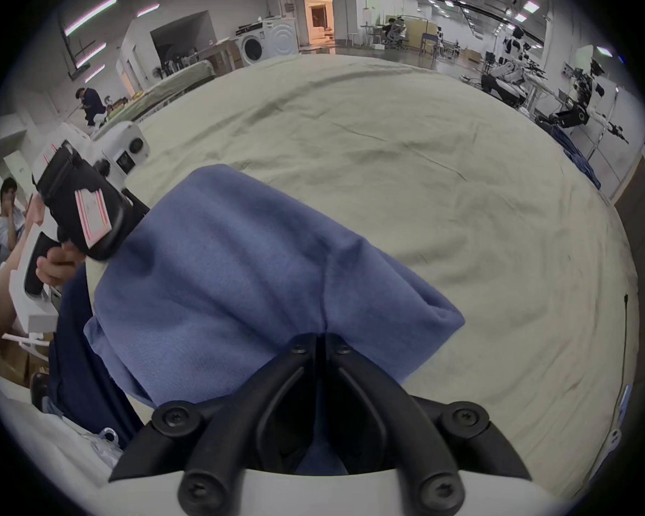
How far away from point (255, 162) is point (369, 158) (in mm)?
111

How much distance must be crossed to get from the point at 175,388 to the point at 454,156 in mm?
303

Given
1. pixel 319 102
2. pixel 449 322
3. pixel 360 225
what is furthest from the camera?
pixel 319 102

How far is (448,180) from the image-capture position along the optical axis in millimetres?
153

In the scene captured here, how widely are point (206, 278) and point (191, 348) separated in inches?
1.60

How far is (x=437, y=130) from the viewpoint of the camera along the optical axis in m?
0.20

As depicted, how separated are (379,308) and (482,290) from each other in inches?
3.16

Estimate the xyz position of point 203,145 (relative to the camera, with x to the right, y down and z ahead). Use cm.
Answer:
(-16.3, -15.3, 21.6)

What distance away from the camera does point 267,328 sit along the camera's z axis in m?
0.10

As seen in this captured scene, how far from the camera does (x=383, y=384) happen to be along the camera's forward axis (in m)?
0.07

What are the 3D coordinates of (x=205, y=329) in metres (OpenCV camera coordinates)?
(-0.065, 0.040, 0.096)

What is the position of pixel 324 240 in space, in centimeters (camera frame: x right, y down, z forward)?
(0.1, -0.9, 10.7)

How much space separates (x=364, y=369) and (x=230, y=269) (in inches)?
3.38

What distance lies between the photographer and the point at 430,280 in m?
0.12

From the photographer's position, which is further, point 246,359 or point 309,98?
point 309,98

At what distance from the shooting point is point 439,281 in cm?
11.4

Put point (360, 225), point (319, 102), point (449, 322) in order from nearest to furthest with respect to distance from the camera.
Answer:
point (449, 322) → point (360, 225) → point (319, 102)

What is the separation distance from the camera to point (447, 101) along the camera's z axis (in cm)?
26.7

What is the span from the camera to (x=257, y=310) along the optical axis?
0.10m

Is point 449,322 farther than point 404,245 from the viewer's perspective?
No

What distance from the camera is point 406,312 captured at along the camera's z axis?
0.09 metres

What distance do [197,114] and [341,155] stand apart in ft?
1.26

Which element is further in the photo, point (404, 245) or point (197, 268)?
point (404, 245)
